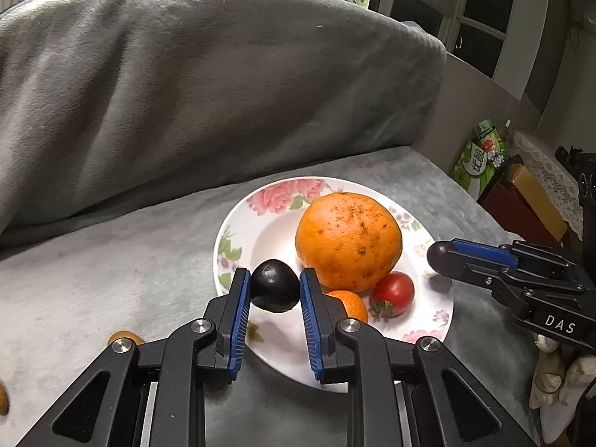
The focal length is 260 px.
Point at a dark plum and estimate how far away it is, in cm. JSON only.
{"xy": [274, 286], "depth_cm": 11.3}
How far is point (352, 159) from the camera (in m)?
0.328
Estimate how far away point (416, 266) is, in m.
0.190
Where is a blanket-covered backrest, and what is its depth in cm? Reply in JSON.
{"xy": [194, 94], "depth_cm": 17.9}
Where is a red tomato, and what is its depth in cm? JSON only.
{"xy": [393, 288], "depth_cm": 15.8}
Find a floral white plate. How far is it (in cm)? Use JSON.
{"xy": [263, 197], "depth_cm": 21.0}
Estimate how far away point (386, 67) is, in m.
0.264
